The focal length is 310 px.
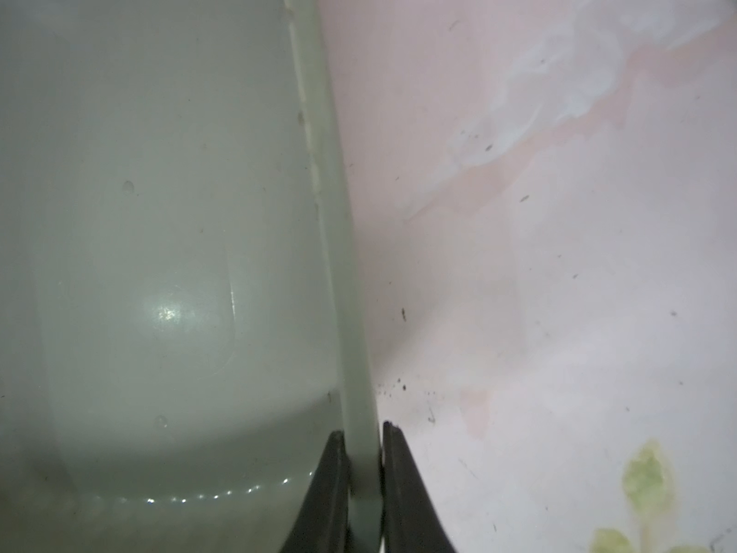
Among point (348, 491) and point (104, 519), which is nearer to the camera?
point (348, 491)

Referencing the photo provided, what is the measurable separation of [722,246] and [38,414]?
29.9 cm

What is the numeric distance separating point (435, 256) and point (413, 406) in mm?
64

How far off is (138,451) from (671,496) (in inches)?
8.82

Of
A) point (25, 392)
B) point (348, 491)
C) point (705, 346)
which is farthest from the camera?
point (25, 392)

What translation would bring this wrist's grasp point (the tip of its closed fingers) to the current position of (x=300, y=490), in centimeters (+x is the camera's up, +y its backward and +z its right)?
(-4.0, -4.2, -2.8)

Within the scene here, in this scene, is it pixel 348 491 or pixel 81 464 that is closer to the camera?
pixel 348 491

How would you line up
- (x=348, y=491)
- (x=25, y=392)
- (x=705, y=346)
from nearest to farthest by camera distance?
(x=348, y=491) → (x=705, y=346) → (x=25, y=392)

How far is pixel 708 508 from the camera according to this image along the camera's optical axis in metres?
0.122

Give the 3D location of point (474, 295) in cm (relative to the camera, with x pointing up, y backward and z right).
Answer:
(-0.7, -13.6, 4.6)

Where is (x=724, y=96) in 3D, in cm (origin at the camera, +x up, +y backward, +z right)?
(6.3, -11.9, 13.5)

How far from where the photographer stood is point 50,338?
0.139 meters

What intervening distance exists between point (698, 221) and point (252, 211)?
0.577 feet

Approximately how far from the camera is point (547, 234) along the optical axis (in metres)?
0.131

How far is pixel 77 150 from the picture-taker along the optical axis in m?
0.133

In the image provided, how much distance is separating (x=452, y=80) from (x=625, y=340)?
0.406 feet

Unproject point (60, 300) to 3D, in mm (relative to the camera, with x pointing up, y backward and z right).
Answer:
(-10, -138, -141)

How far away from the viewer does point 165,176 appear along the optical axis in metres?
0.130

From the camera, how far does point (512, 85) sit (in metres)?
0.132

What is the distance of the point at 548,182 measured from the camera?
0.427 feet

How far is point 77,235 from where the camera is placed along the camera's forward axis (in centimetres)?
13.6

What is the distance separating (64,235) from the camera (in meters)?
0.136

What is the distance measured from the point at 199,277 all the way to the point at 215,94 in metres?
0.072

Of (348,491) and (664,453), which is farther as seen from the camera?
(664,453)

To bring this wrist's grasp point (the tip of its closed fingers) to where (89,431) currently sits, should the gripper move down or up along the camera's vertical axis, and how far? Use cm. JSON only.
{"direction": "down", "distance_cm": 1.9}

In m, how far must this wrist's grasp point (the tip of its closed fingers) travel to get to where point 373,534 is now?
0.022

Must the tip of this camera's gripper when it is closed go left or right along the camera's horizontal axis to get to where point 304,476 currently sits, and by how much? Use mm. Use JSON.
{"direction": "left", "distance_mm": 27}
